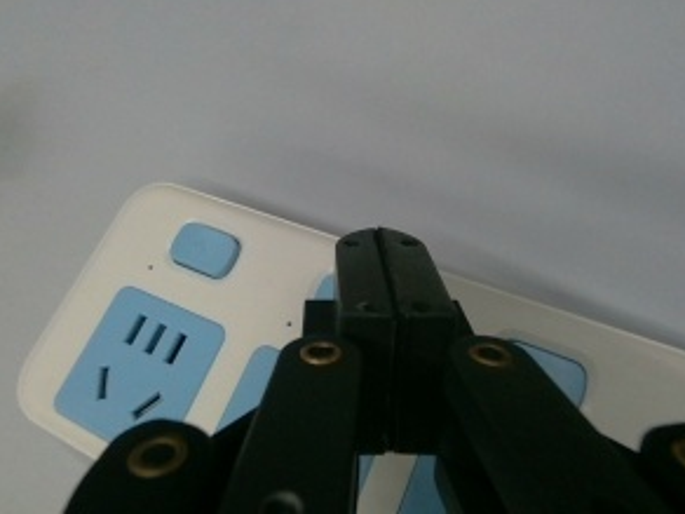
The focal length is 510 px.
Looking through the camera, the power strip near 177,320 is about 13 centimeters away.
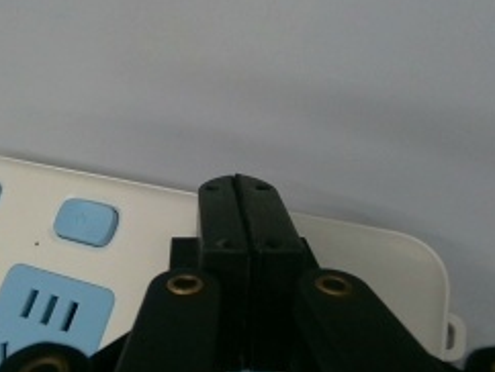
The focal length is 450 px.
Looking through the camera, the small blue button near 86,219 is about 13 centimeters away.
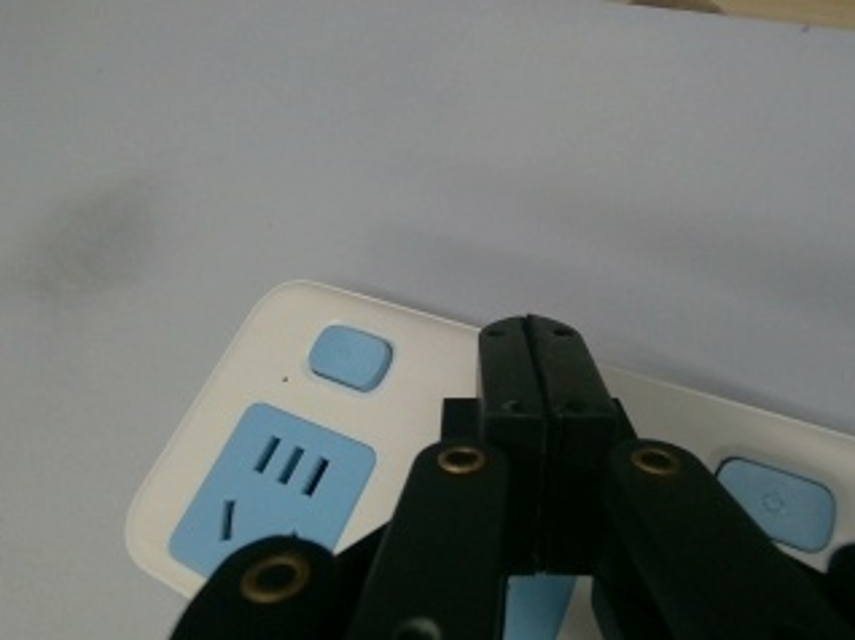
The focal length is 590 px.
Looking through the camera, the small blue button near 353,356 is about 13 centimeters away.
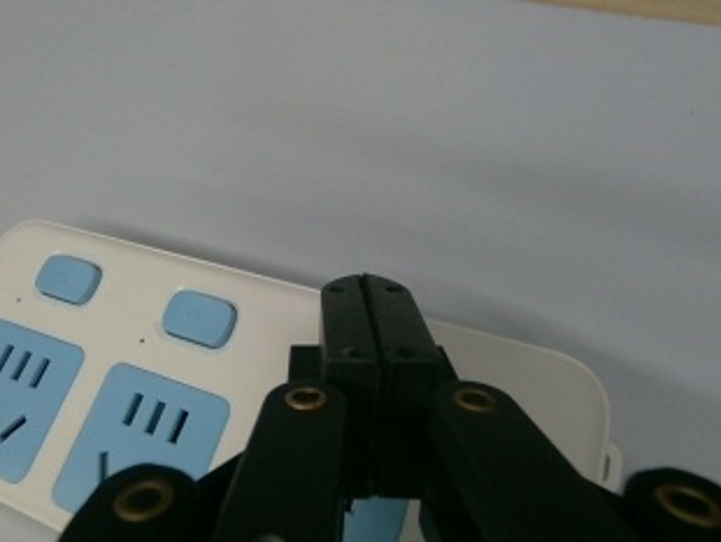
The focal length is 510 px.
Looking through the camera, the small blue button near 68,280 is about 14 centimeters away.
